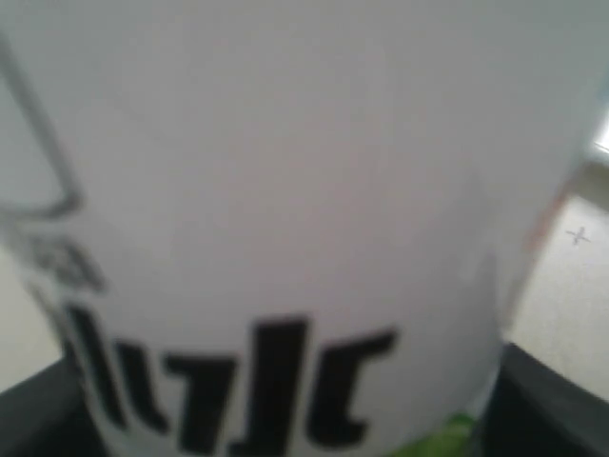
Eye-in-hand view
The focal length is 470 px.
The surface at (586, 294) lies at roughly 15.1 cm from the camera.
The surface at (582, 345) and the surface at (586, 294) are 1.9 cm apart.
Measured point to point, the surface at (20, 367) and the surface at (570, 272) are 19.8 cm apart.
